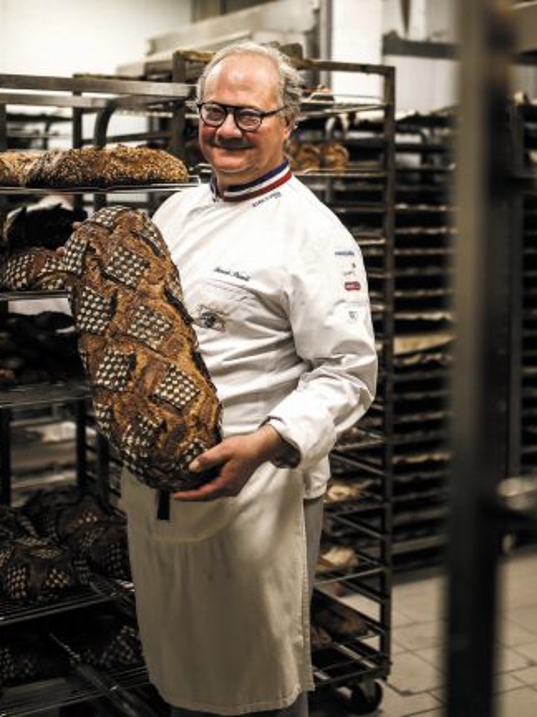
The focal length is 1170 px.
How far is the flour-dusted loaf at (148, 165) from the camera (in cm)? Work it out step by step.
Edges: (113, 165), (185, 165)
True span ≈ 17.2 cm
Span in the image = 185 - 113 = 72 px
Distance from the camera = focal length · true span / span in the image = 1170 · 17.2 / 72 = 279.5 cm
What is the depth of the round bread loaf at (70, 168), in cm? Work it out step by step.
Edges: (24, 176), (116, 172)
True span ≈ 21.7 cm
Span in the image = √((116 - 24)² + (176 - 172)²) = 92 px
Distance from the camera = focal length · true span / span in the image = 1170 · 21.7 / 92 = 276.0 cm
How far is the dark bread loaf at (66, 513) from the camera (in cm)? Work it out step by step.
Edges: (20, 508), (112, 514)
True span ≈ 24.8 cm
Span in the image = √((112 - 20)² + (514 - 508)²) = 92 px
Distance from the camera = focal length · true span / span in the image = 1170 · 24.8 / 92 = 315.4 cm
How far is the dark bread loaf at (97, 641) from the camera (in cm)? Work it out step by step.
Edges: (54, 637), (139, 638)
True span ≈ 21.5 cm
Span in the image = √((139 - 54)² + (638 - 637)²) = 85 px
Distance from the camera = focal length · true span / span in the image = 1170 · 21.5 / 85 = 295.9 cm
